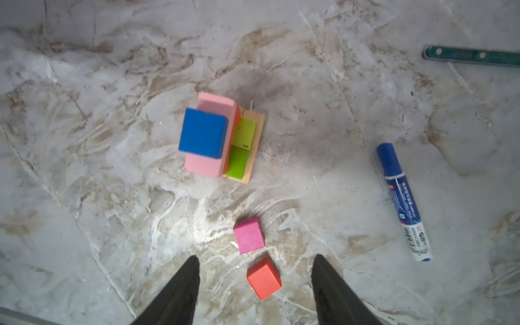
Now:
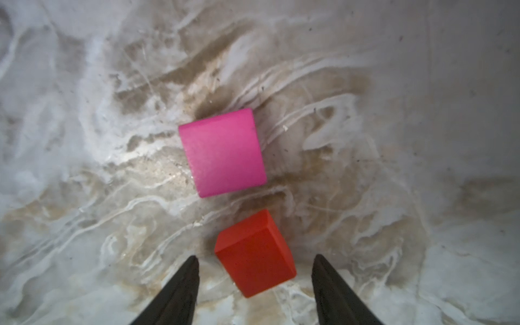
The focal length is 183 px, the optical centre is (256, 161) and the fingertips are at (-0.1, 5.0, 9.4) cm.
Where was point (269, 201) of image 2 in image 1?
[267, 253]
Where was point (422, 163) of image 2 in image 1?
[327, 231]
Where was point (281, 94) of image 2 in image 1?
[267, 210]
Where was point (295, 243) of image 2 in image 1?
[281, 272]
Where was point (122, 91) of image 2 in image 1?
[210, 214]
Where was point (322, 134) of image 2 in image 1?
[285, 223]
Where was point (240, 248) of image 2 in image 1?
[257, 275]
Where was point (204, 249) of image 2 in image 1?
[240, 279]
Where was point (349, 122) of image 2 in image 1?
[294, 218]
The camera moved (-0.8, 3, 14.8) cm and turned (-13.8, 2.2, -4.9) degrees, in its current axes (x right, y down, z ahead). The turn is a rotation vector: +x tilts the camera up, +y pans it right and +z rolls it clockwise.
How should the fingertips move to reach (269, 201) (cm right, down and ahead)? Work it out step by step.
Match in image 1: (267, 253)
Lens distortion: small, but non-square pixels can throw off triangulation
Depth ≈ 9.5 cm
Right of the camera ≈ 0.7 cm
Down from the camera ≈ 1.9 cm
Offset = (right, down, depth) − fingertips = (0.7, 1.9, 9.5) − (-0.1, 5.0, 9.4) = (0.8, -3.1, 0.1) cm
Between the fingers? no
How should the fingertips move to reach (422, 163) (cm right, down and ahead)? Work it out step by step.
Match in image 1: (327, 231)
Lens distortion: small
Corrected for the turn = (327, 231) rotated by (13.8, -2.2, 4.9) degrees = (311, 188)
Parallax in x = 311 − 422 = -111 px
Pixels from centre = 311 − 256 = 55 px
Depth = (focal length × move right − pixels from centre × move ahead) / parallax = (183 × (-0.8) − 55 × 14.8) / (-111) = (-146.4 − 814) / (-111) = -960.4 / (-111) = 8.7 cm
Right of the camera = (x − centre x) × depth / focal length = (422 − 256) × 8.7 / 183 = 7.9 cm
Down from the camera = (y − centre y) × depth / focal length = (163 − 161) × 8.7 / 183 = 0.1 cm
Offset = (right, down, depth) − fingertips = (7.9, 0.1, 8.7) − (-0.1, 5.0, 9.4) = (8.0, -4.9, -0.7) cm
Between the fingers? no
